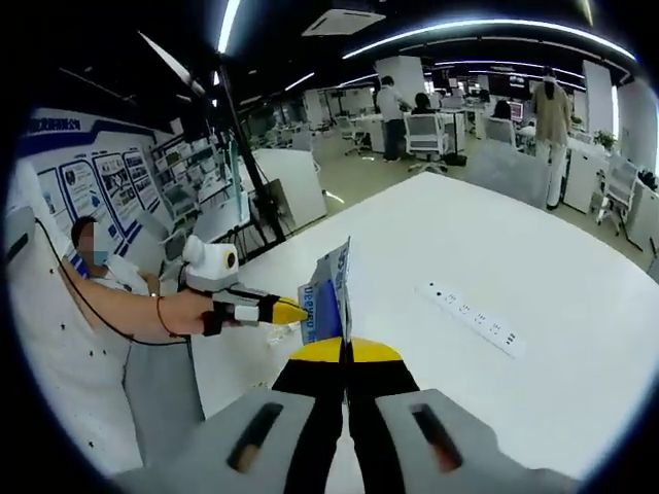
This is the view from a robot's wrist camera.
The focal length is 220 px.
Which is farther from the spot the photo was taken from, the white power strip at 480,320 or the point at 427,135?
the point at 427,135
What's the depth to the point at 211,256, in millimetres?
264 millimetres
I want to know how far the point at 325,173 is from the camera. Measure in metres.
3.876 metres
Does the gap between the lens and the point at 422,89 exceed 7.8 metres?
no
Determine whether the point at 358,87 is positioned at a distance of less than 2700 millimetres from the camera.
no
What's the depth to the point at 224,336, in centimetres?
46.1 centimetres
